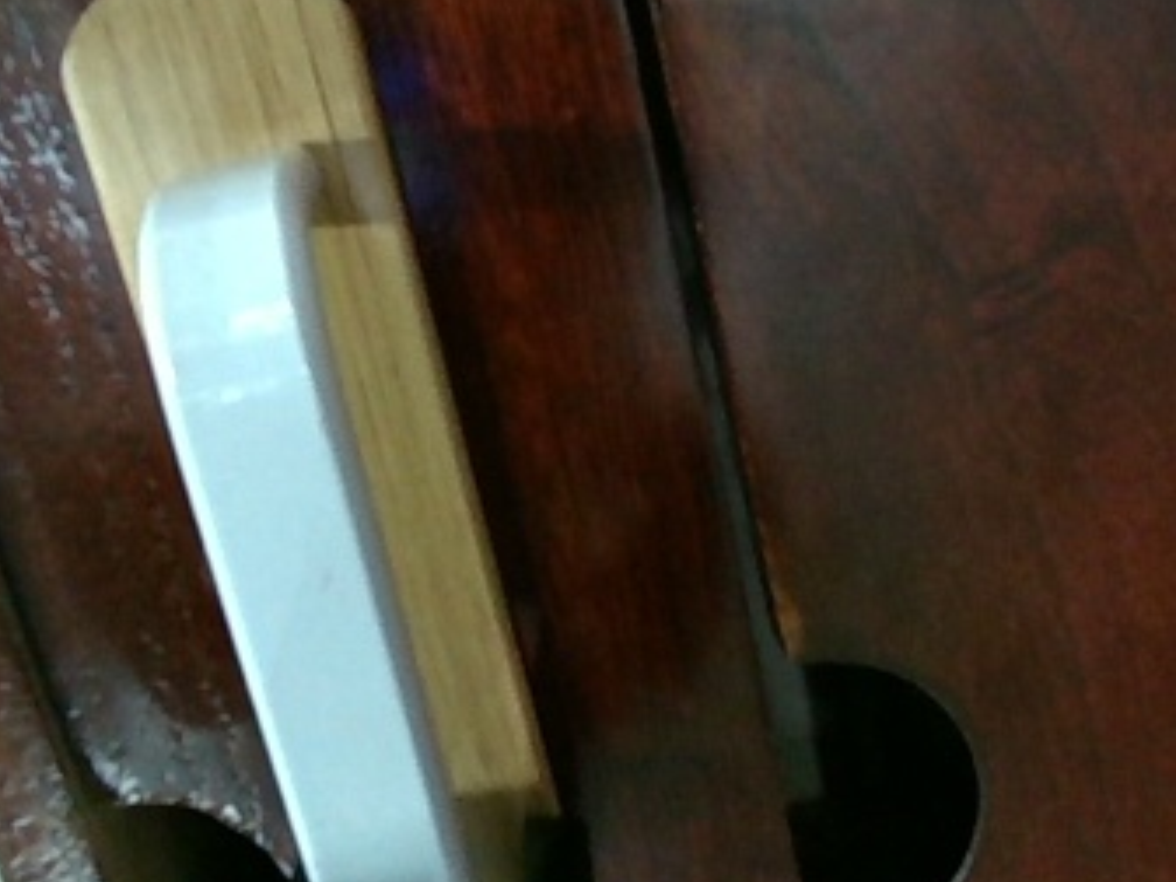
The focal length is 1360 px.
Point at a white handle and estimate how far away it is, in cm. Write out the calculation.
Position in the image: (225, 257)
Edge pixels: (257, 711), (414, 675)
Size in the image = √((414 − 257)² + (711 − 675)²) = 161 px
True size ≈ 1.4 cm
Depth = focal length × true size ÷ size in the image = 1360 × 1.4 ÷ 161 = 11.8 cm
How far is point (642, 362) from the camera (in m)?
0.14
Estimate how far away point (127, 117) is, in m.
0.13
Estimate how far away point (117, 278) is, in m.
0.14
